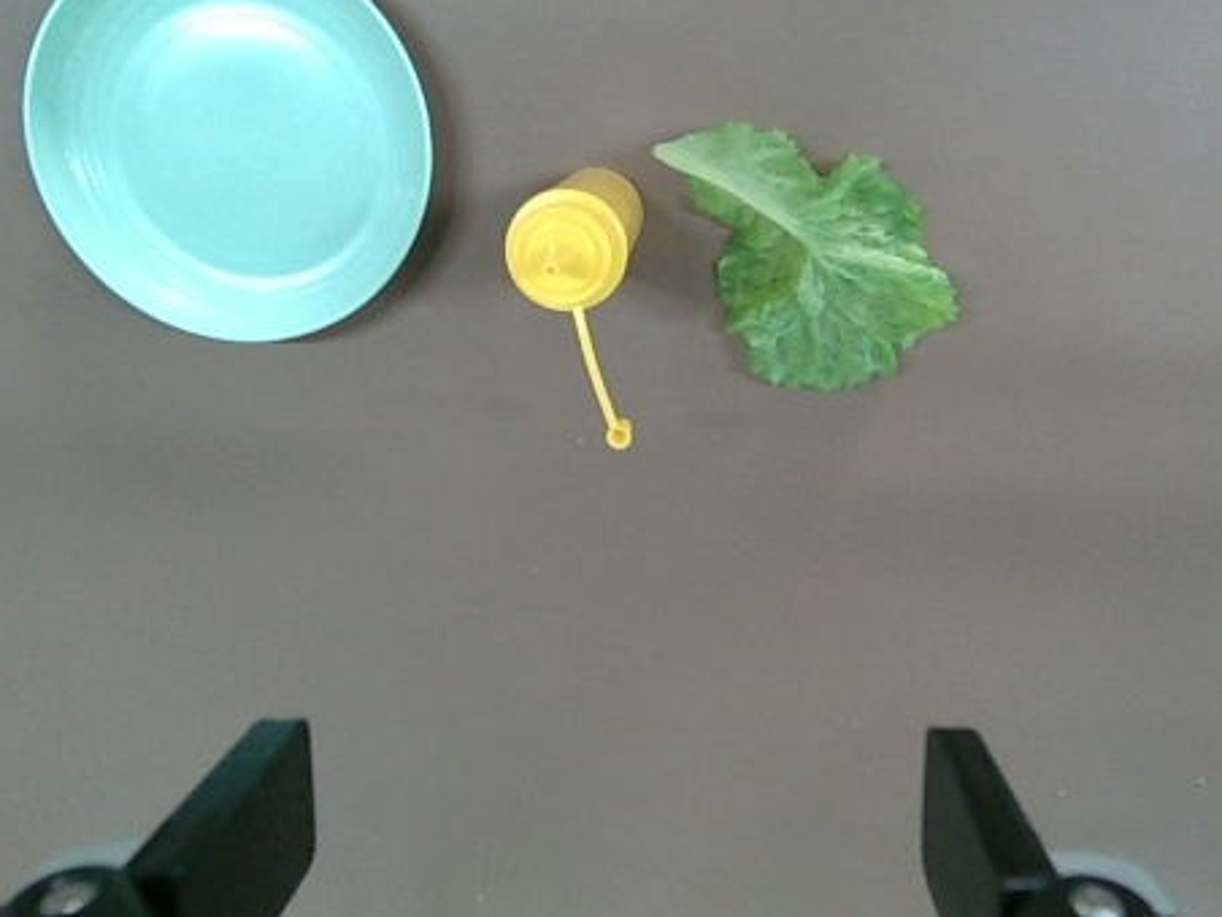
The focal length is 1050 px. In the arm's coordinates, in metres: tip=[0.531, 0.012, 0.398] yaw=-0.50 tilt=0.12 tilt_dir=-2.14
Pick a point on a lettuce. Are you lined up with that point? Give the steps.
Lettuce: pixel (831, 269)
Going straight down, the gripper lands at: (674, 301)
Gap right in the image ≈ 0.079 m
Gap up in the image ≈ 0.019 m
Image right, in the arm's axes = (cos(yaw), sin(yaw)) = (cos(-0.50), sin(-0.50)) = (0.878, -0.479)
Image up, in the arm's axes = (-sin(yaw), cos(yaw)) = (0.479, 0.878)
Move = gap right × image right + gap up × image up = 0.079 × (0.878, -0.479) + 0.019 × (0.479, 0.878) = (0.078, -0.021) m
Target = tip + move = (0.531, 0.012) + (0.078, -0.021) = (0.609, -0.009) m
Distance to move = √(0.078² + (-0.021)²) = 0.081 m
Lined up (within 0.02 m)? 0.081 ≥ 0.02, so no
